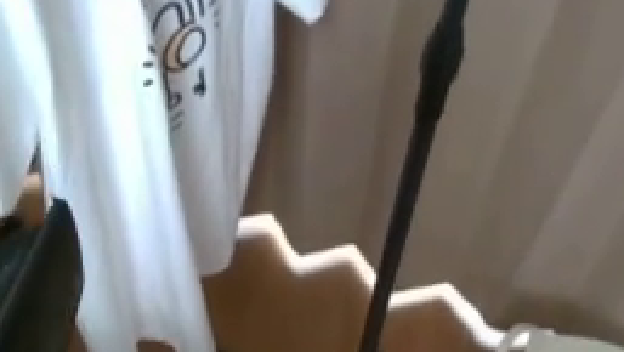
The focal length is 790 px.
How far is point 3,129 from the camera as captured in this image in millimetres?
632

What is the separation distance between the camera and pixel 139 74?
700 millimetres

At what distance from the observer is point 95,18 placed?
2.178 ft

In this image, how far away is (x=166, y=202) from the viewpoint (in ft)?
2.607

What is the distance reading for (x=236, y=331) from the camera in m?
1.315
